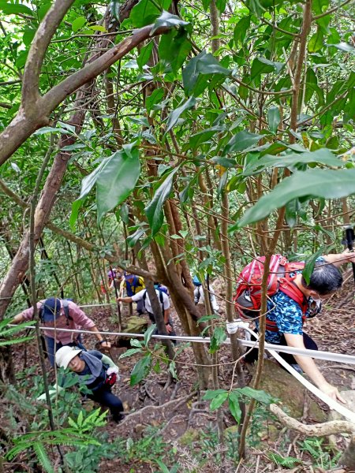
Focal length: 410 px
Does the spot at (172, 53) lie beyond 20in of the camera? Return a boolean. True
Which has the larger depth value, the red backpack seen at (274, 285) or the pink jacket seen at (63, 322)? the pink jacket
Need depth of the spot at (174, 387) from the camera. It's about 329.4cm away.
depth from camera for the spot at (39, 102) 105.8cm.
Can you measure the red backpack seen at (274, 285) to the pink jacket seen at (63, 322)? roughly 175.9cm
